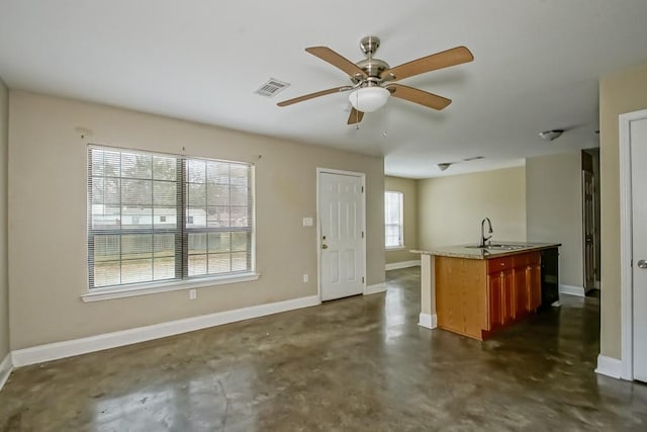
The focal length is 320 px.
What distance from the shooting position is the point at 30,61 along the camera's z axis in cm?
239

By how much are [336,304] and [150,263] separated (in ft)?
8.76

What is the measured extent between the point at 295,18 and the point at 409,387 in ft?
8.77

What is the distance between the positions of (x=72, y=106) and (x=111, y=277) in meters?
1.75

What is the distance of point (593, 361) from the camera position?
9.36 feet

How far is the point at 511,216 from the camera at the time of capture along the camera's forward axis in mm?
7164

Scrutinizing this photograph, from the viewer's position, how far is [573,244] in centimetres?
538

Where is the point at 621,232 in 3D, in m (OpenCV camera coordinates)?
(2.36, 0.13, 2.55)

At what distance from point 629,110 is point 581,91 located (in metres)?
0.56

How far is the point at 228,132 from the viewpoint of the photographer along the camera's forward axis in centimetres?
413

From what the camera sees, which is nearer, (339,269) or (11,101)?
(11,101)

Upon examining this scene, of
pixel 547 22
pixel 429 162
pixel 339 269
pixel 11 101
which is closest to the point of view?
pixel 547 22

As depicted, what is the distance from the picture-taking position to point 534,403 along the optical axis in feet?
7.32

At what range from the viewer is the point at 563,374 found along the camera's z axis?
2631mm

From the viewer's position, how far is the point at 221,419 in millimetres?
2105

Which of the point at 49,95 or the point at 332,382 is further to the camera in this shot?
the point at 49,95

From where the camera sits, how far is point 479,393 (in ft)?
7.79

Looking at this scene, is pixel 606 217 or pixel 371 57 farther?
pixel 606 217

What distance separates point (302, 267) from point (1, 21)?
3841 millimetres

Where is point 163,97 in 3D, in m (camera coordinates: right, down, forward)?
(-1.55, -1.14, 3.11)

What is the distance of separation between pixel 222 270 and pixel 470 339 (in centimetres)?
303

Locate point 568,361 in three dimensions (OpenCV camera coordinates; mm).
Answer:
(2193, 1302, 2873)

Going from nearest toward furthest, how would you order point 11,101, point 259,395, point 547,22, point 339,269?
point 547,22 → point 259,395 → point 11,101 → point 339,269
